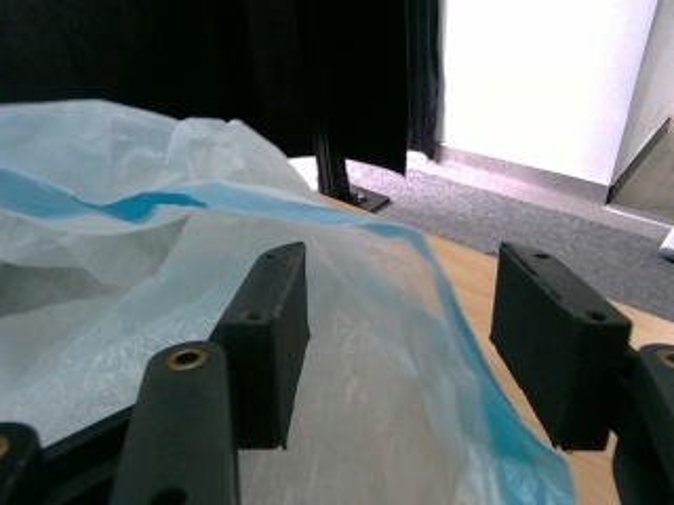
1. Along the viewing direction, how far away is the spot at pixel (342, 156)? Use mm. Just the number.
1660
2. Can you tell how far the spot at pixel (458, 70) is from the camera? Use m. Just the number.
1.723
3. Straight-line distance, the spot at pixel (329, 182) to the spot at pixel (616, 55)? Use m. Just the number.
1.006
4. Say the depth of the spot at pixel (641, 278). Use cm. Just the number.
127.7
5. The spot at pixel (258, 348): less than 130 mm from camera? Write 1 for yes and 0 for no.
1
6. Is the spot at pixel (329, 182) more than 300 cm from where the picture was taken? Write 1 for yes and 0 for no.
0
